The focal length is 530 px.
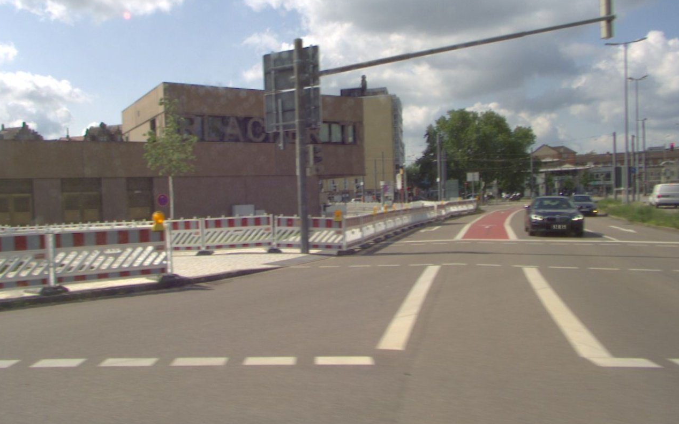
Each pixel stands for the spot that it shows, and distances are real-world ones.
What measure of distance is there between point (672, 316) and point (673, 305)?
2.65ft

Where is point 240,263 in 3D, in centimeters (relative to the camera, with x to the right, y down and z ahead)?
(-243, 121, 1259)

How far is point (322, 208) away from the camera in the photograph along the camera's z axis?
31.6 m

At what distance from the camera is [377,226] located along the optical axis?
2047 cm

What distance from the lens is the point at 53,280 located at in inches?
410

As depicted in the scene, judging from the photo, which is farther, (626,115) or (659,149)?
(659,149)

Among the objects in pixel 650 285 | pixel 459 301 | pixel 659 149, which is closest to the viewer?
pixel 459 301

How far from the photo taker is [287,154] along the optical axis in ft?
99.4

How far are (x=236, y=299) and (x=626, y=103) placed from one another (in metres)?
41.6

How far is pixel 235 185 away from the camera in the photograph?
28367mm

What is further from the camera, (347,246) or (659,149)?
(659,149)

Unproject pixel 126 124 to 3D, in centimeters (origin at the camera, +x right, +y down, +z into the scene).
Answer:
(-1377, -546, 3264)

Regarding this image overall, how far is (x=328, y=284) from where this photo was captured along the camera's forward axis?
9.51 meters

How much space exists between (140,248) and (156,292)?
245 cm

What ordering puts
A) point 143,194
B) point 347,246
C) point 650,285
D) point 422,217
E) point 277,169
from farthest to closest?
point 422,217, point 277,169, point 143,194, point 347,246, point 650,285

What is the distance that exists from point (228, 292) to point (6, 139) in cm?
1873

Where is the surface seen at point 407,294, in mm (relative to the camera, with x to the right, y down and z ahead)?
(1005, 1202, 8167)

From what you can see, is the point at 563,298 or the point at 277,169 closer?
the point at 563,298

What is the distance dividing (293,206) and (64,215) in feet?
40.8

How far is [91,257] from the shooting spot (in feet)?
41.4

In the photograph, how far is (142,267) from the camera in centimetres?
977

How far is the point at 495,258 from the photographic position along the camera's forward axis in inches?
510

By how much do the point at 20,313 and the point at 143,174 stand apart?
18.8m
